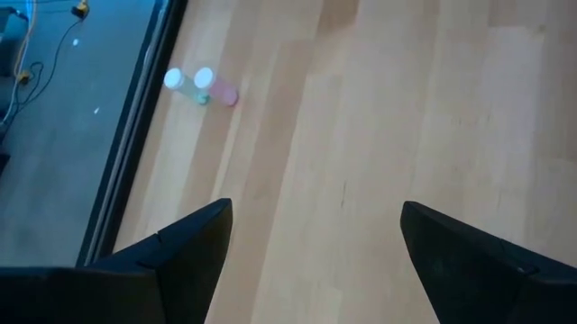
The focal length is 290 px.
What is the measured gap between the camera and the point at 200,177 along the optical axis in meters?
0.394

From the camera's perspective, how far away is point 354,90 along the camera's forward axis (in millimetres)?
338

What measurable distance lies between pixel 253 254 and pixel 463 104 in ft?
0.911

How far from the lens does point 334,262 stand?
30.6 centimetres

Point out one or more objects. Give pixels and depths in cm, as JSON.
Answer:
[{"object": "green-bodied bottle", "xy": [180, 83], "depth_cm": 36.5}, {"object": "pink-bodied bottle", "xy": [216, 88], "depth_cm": 35.7}]

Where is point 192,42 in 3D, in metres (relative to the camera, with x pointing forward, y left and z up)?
(0.456, 0.155, 0.192)

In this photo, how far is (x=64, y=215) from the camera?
6.063 feet

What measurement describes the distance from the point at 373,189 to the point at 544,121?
164 mm

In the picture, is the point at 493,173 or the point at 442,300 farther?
the point at 493,173

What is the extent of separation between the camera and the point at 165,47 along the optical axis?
0.463 metres

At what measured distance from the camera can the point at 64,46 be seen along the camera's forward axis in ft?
7.561

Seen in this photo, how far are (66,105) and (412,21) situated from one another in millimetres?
2543

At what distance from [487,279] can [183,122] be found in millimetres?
424

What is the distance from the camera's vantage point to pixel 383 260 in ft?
0.946

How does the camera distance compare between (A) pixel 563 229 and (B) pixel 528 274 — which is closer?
(B) pixel 528 274

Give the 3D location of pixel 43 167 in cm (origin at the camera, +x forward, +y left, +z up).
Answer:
(204.9, 175.6, -2.0)

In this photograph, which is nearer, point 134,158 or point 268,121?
point 268,121

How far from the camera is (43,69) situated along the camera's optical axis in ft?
7.700
